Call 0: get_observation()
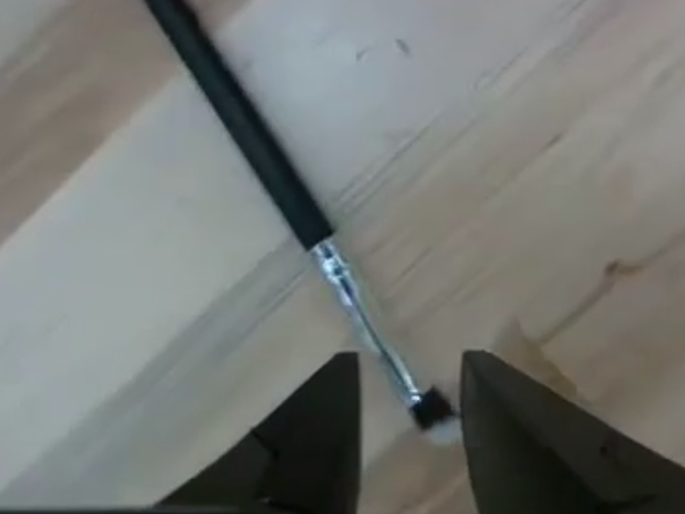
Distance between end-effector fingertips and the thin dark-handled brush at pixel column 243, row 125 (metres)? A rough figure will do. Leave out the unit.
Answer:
0.07
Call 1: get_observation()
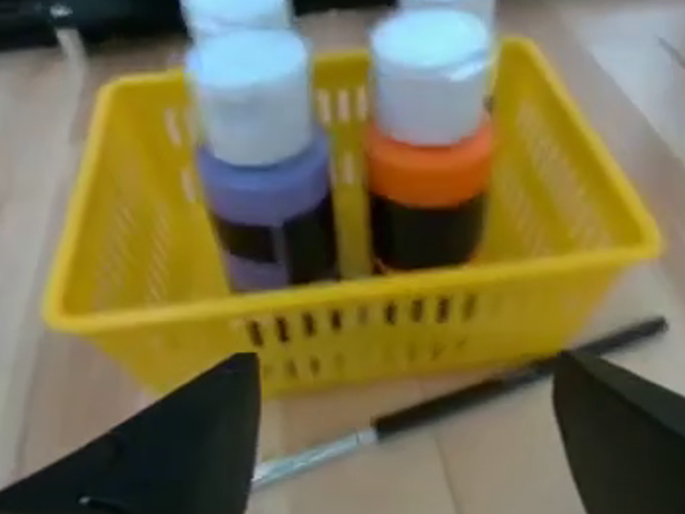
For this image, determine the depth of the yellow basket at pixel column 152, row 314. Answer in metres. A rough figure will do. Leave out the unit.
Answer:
0.15
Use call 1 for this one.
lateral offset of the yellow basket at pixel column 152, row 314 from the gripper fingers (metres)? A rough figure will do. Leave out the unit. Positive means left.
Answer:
0.06
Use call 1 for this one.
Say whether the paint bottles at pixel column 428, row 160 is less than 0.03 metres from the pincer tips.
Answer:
nope
